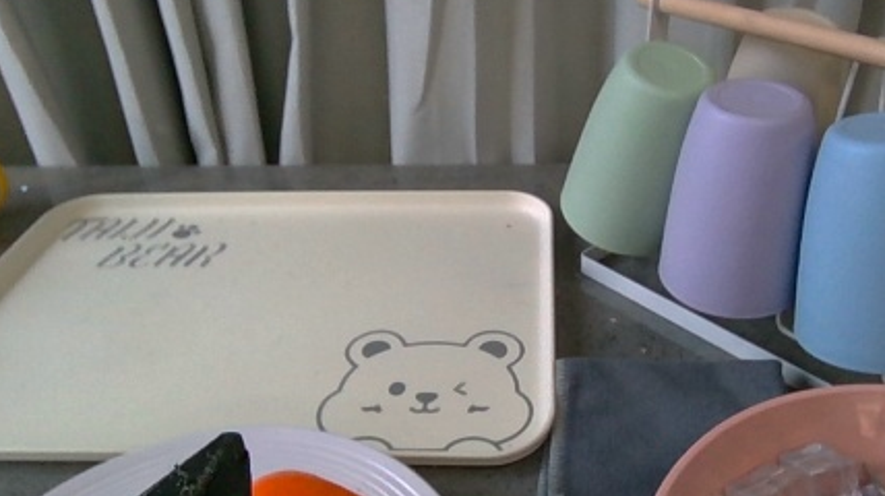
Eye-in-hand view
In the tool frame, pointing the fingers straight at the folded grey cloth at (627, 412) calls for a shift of 4.5 centimetres right and 20.5 centimetres down.
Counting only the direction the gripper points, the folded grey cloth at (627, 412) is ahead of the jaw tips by 25.9 centimetres.
